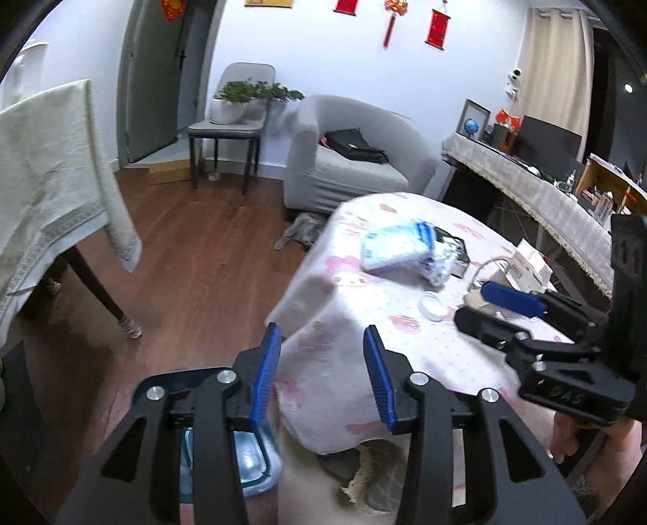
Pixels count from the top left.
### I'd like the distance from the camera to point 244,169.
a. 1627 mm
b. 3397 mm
a.

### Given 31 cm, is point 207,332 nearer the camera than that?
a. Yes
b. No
b.

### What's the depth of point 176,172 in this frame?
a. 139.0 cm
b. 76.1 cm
a.

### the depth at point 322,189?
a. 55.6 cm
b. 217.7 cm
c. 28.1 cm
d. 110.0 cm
d.

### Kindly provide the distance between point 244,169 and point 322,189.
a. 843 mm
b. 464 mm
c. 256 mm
a.

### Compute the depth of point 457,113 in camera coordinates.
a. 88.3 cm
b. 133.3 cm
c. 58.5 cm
b.

